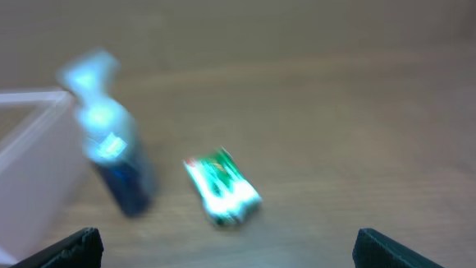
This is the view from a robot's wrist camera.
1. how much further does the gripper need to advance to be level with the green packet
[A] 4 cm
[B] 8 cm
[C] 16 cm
C
